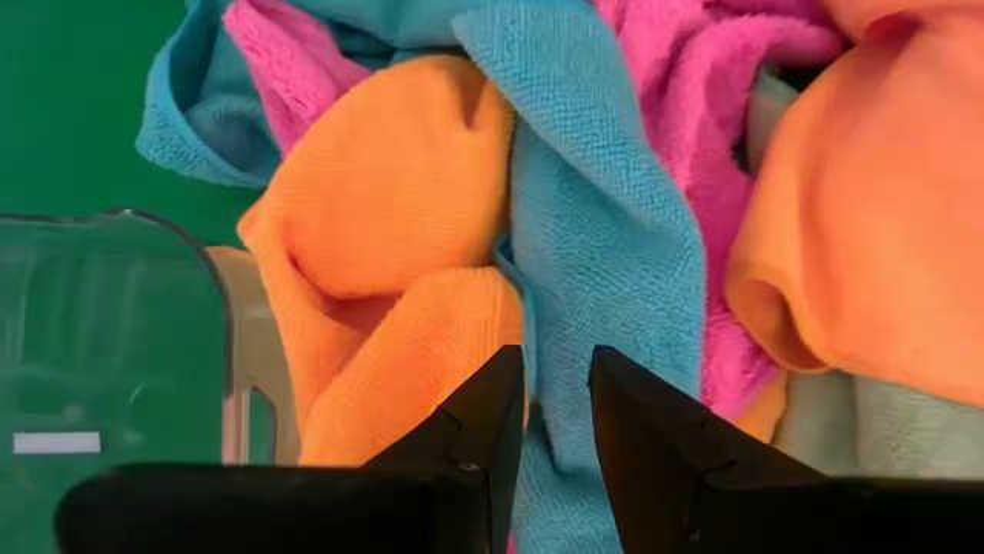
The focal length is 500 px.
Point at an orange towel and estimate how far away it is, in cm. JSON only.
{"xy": [377, 214], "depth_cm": 16.8}
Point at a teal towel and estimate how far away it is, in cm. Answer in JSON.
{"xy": [600, 256], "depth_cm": 15.1}
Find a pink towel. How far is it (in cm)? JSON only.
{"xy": [302, 71], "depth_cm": 16.9}
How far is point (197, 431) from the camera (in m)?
0.231
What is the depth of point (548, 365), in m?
0.159
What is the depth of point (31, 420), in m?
0.232
